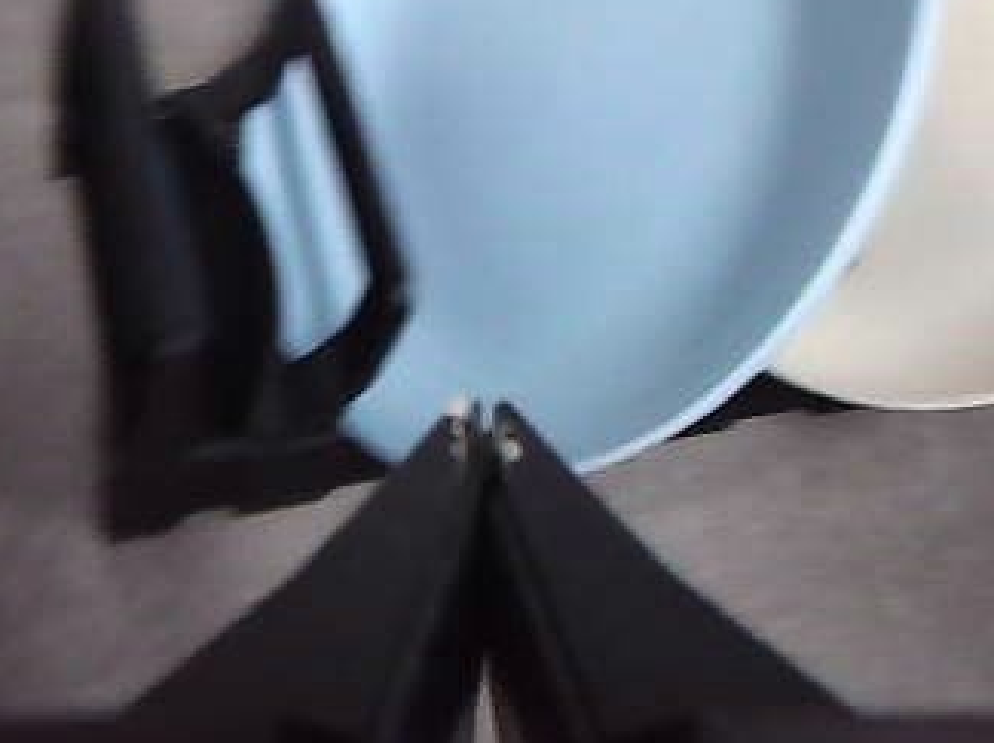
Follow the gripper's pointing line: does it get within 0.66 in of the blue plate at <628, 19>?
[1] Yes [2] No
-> 2
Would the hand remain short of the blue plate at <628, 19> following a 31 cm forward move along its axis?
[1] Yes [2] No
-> 2
